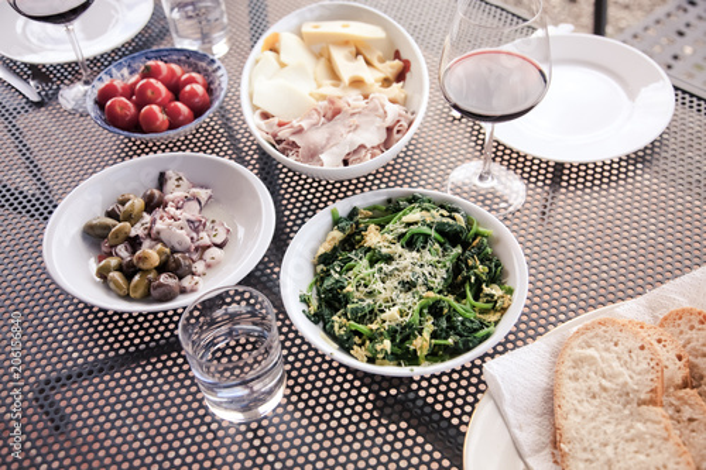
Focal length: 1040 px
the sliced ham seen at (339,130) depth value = 41.4 inches
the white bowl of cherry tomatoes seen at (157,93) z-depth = 42.9 inches
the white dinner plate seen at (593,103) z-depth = 43.4 inches
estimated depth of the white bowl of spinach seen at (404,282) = 36.4 inches
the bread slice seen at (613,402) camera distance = 32.9 inches
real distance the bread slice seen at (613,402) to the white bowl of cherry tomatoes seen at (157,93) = 22.1 inches
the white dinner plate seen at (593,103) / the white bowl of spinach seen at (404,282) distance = 12.9 inches
